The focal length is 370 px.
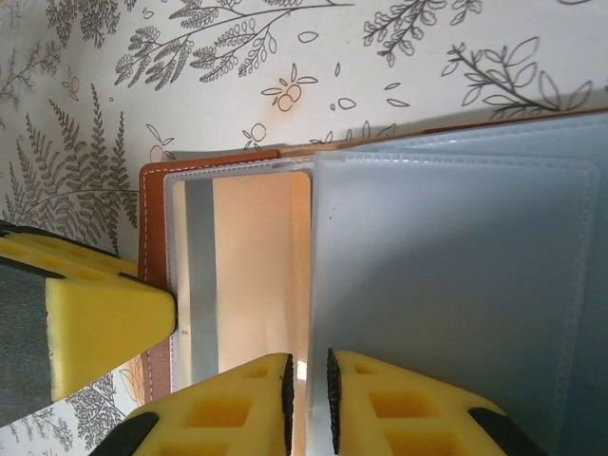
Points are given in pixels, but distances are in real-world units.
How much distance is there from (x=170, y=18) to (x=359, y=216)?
10.7 centimetres

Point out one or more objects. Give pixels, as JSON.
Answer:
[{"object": "clear pocket leaf", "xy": [446, 285]}]

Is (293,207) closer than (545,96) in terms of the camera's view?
No

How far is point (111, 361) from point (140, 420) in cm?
6.4

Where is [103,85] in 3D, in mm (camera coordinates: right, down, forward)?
(-90, -63, 162)

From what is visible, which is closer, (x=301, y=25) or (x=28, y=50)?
(x=301, y=25)

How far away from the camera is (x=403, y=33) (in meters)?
0.089

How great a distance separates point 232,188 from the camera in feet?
0.377

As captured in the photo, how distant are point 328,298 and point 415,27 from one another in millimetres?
70

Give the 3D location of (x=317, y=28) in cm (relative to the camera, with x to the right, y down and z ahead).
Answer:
(0.3, -5.5, 10.1)

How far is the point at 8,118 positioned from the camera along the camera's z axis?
222 mm

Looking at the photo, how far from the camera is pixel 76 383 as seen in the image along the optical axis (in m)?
0.106

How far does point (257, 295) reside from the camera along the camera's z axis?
113 mm

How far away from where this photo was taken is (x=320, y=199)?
0.097 meters

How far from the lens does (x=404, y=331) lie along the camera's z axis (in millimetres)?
89

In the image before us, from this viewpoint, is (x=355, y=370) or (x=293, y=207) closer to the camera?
(x=355, y=370)

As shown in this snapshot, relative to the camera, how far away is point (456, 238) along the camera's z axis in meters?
0.081

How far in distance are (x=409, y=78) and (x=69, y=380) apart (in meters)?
0.123
